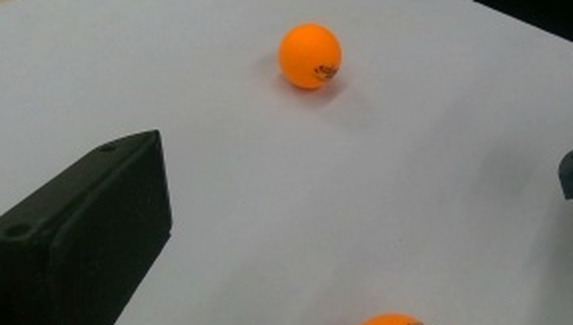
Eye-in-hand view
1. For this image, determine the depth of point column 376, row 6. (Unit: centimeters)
35.6 centimeters from the camera.
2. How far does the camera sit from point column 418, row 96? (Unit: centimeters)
It's 28.6 centimeters away.
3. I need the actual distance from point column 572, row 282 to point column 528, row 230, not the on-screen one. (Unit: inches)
About 1.3 inches, straight-line.
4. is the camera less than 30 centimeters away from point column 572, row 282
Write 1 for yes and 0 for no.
1
